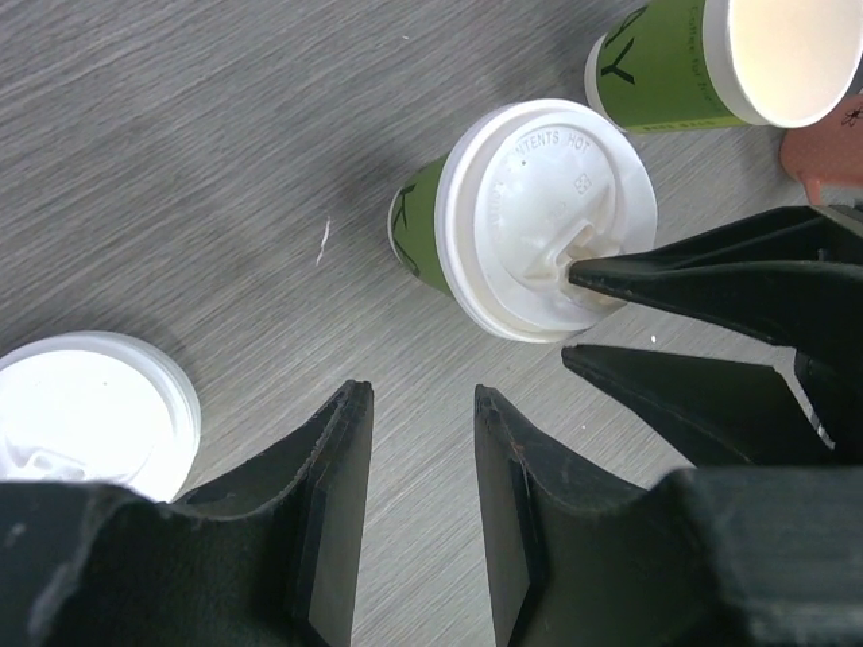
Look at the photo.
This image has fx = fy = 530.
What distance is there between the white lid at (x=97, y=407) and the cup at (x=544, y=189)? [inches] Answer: 7.6 inches
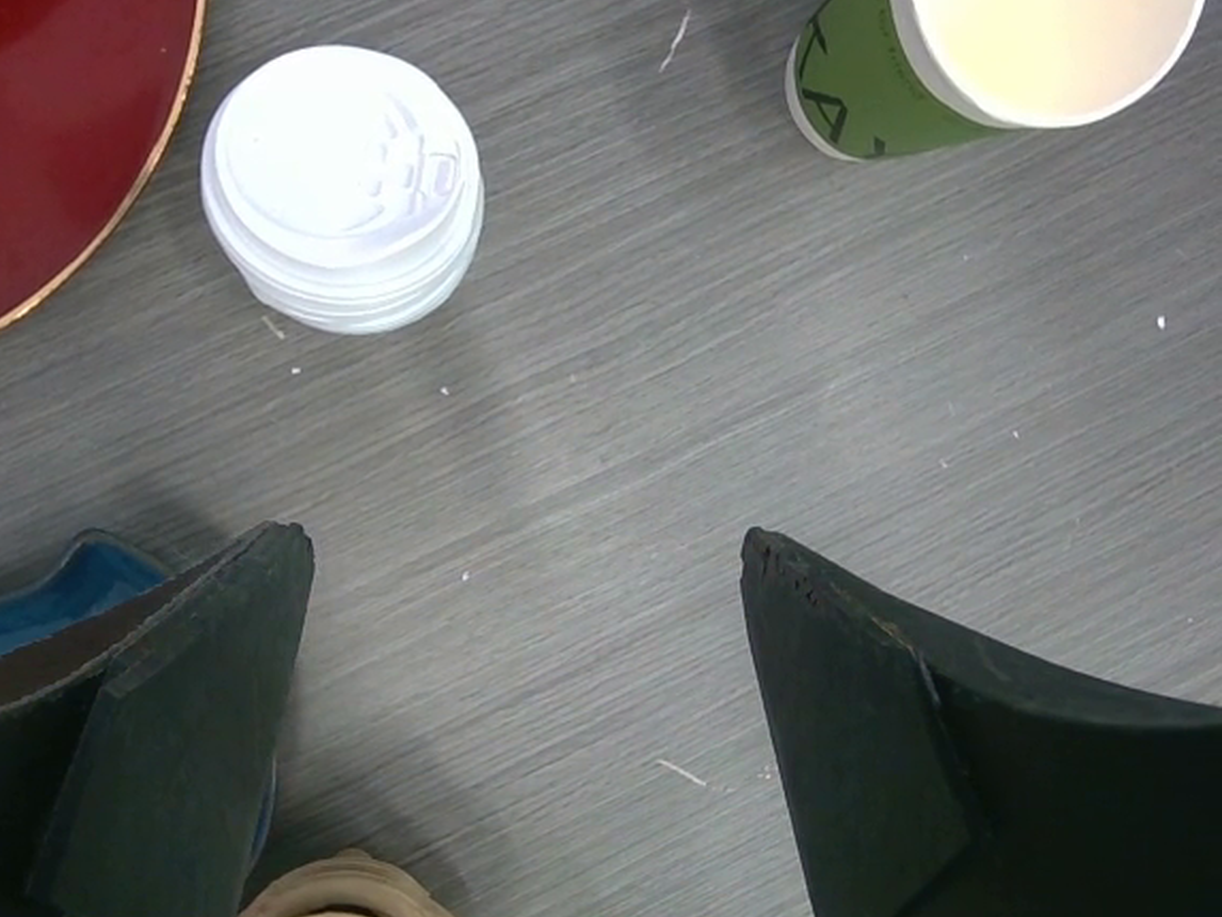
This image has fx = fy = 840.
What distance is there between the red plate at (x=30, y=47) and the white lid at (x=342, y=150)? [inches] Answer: 4.9 inches
